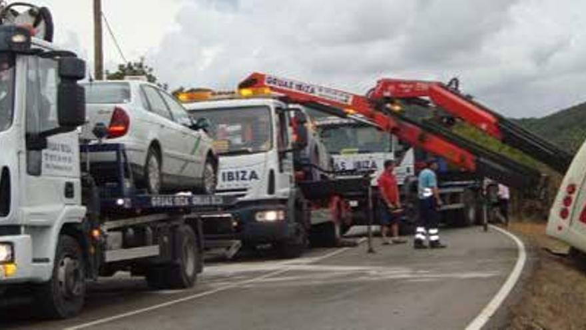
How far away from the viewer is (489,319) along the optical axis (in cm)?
950

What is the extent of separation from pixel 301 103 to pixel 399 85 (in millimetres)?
2813

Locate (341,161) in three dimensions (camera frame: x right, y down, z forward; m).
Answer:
(1.19, -0.10, 25.45)

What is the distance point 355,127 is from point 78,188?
15.4m

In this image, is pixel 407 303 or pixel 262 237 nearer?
pixel 407 303

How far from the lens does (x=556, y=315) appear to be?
1084 centimetres

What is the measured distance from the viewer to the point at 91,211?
10977mm

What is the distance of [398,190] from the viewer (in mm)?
24016

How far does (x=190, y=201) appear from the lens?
1366 centimetres

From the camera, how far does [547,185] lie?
26.8 meters

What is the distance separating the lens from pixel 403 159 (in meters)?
25.5

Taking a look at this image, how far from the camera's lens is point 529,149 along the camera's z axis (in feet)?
70.2

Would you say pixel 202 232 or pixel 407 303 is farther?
pixel 202 232

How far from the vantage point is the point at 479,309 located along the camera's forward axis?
1031 cm

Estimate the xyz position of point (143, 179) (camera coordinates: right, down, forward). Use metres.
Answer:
(-1.75, 0.16, 12.10)

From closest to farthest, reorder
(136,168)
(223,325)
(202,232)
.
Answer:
(223,325), (136,168), (202,232)

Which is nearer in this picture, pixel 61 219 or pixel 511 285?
pixel 61 219

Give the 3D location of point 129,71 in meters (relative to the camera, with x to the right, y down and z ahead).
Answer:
(-5.84, -3.36, 36.97)

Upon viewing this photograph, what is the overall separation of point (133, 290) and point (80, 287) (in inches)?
141

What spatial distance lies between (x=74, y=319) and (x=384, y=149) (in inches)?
615

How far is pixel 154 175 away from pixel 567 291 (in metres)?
5.31

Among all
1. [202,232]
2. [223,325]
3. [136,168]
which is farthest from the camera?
[202,232]

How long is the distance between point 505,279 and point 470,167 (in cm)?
1231
